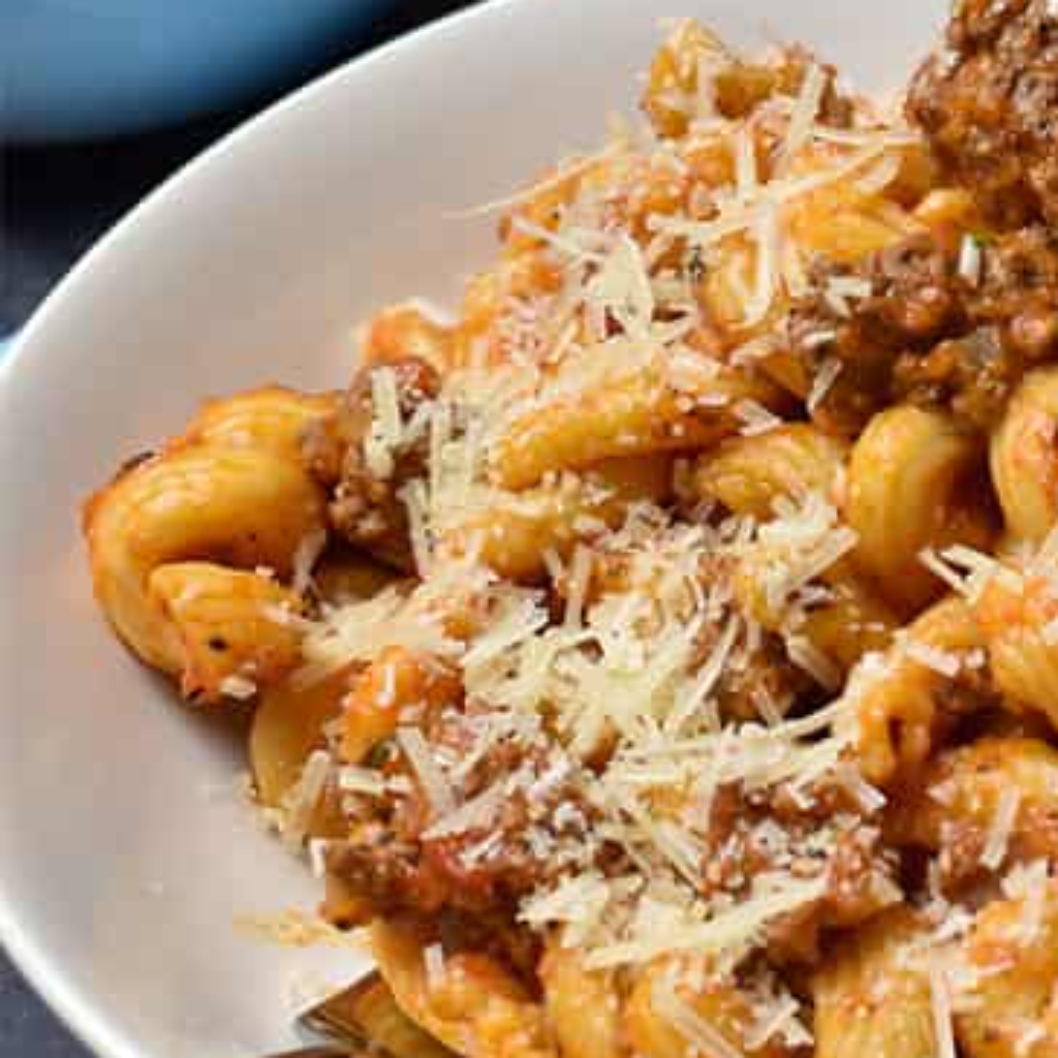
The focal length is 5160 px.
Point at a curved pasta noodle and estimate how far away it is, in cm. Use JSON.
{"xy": [207, 524], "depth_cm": 51.8}
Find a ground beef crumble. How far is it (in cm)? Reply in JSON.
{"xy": [1053, 103], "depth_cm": 51.4}
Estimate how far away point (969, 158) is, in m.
0.522
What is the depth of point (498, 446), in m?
0.518
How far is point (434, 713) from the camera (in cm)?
50.5
